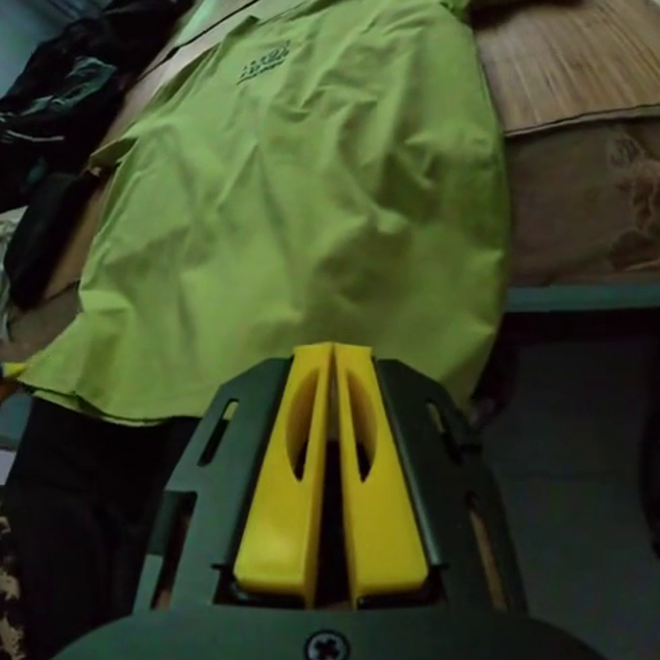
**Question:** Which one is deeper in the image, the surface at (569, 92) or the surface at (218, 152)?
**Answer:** surface at (218, 152)

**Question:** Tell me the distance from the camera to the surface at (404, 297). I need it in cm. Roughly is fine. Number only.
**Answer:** 26

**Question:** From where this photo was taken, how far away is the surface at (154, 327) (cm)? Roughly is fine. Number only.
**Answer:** 37

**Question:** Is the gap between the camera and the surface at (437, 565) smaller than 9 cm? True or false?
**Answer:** True

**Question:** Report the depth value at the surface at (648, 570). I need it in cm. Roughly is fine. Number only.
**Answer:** 45

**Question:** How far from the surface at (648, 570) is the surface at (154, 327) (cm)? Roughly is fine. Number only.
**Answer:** 90

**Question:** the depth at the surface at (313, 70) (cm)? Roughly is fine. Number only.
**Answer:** 41

